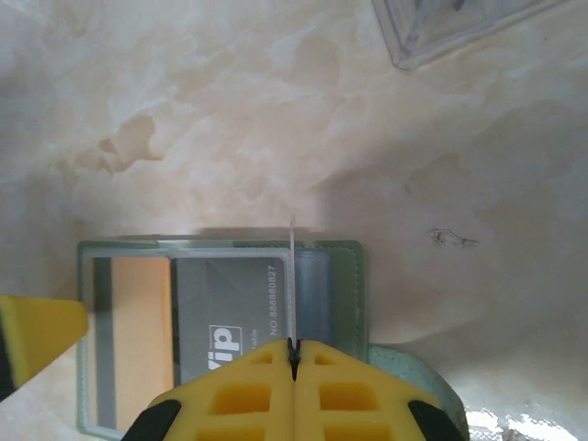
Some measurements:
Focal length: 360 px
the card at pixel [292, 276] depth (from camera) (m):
0.142
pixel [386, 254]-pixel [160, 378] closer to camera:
pixel [386, 254]
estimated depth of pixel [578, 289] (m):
0.116
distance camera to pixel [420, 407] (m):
0.061
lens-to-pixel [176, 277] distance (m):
0.166
